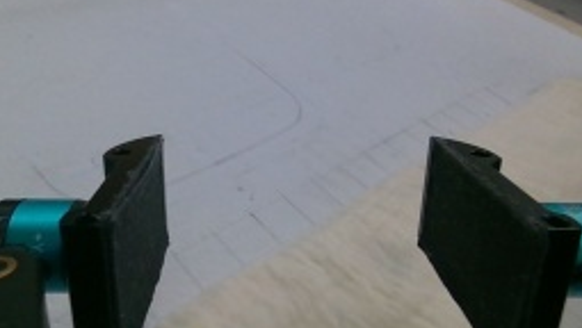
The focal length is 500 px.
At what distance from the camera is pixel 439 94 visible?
0.33 m

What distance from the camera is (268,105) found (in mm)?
270

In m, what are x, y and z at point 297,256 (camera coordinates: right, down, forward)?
(0.002, 0.032, 0.172)

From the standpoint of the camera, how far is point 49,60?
0.25 metres

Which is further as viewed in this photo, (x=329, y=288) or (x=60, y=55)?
(x=60, y=55)

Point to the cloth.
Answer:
[402, 276]

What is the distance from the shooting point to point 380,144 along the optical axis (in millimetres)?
268

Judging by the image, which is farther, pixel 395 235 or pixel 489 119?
pixel 489 119

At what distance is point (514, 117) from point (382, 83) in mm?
83

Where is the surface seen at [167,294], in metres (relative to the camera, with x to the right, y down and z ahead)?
(-0.043, 0.046, 0.170)

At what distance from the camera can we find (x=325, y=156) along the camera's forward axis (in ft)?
0.82

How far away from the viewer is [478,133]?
251 mm

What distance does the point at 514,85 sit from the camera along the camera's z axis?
14.25 inches

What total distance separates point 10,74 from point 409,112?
8.74 inches

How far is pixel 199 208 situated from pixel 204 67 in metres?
0.11

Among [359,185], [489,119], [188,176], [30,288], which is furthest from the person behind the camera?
[489,119]

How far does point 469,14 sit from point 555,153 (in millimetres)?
249

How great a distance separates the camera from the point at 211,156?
0.750 feet
